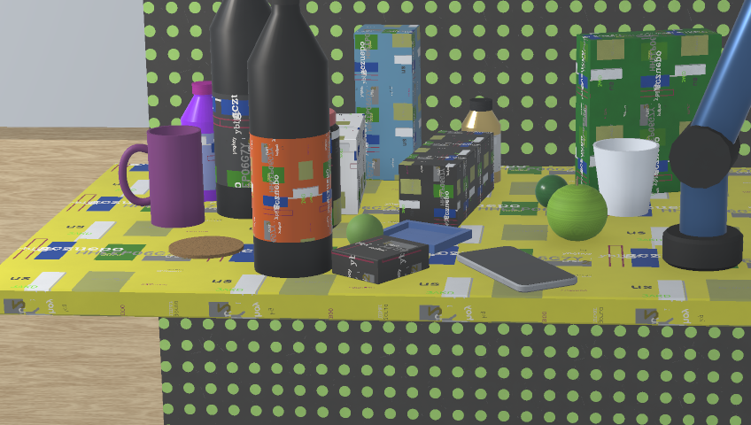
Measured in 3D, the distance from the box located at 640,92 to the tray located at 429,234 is 36 cm.
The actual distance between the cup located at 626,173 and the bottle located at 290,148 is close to 47 cm.
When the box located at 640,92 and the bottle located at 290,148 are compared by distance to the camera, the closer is the bottle.
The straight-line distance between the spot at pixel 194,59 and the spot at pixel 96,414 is 123 cm.
